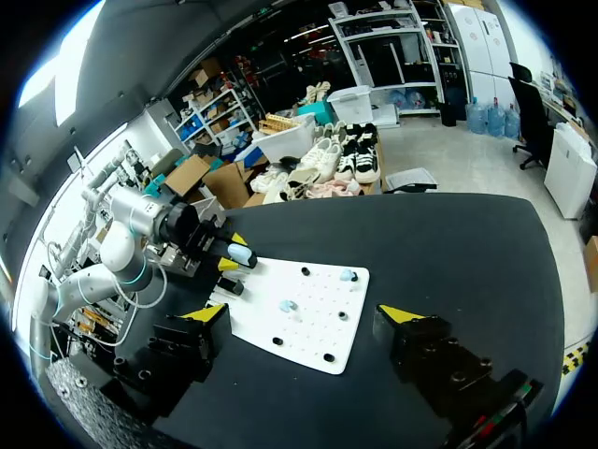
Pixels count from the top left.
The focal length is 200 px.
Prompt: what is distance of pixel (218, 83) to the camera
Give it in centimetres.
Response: About 246.4 centimetres from the camera.

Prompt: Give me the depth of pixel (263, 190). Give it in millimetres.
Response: Approximately 1088 millimetres.

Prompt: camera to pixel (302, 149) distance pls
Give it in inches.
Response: It's roughly 46.3 inches from the lens.

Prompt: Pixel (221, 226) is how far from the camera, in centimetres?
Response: About 56.0 centimetres from the camera.

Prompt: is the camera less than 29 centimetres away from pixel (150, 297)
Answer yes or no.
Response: no

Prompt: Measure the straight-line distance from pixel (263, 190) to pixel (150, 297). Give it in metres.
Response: Roughly 0.809 metres.

